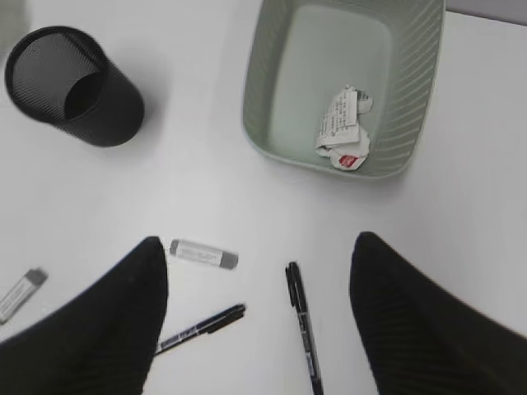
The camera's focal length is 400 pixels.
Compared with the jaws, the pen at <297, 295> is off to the right.
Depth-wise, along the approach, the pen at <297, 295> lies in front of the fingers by 211 mm.
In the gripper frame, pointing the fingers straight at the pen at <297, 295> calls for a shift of 38 mm to the right and 189 mm down.
